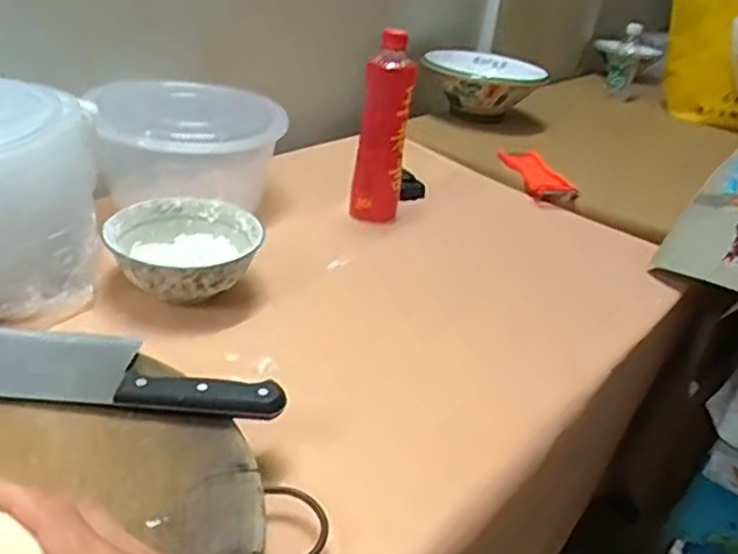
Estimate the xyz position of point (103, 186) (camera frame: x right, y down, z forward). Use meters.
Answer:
(-0.324, -0.110, 0.820)

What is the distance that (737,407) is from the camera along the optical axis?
79.5cm

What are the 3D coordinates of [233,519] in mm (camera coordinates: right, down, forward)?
(-79, 141, 391)

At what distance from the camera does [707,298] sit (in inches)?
30.92

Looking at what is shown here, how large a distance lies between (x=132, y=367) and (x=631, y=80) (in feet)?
4.784

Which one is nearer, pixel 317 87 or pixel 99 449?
pixel 99 449

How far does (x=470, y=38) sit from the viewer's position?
1.496m

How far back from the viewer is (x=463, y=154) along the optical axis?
127.3 cm

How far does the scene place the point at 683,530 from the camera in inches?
35.33

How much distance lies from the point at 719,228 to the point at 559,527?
20.33 inches

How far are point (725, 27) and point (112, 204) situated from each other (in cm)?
115.0

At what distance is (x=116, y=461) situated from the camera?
0.420 meters

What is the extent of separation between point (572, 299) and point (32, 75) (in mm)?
739

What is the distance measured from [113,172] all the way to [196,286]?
0.291 m

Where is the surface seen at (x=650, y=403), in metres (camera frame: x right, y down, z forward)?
(0.387, 0.174, 0.928)

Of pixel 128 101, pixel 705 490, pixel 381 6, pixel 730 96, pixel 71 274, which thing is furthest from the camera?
pixel 730 96

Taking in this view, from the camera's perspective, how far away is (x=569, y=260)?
86.3 centimetres

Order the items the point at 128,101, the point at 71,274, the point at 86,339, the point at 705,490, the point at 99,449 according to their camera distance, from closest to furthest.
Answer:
the point at 99,449 → the point at 86,339 → the point at 71,274 → the point at 128,101 → the point at 705,490

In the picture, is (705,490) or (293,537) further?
(705,490)

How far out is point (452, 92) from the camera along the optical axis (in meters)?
1.240

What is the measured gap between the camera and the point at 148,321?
61.7 cm

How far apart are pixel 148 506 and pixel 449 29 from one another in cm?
136.9

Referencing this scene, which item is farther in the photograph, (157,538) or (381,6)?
(381,6)
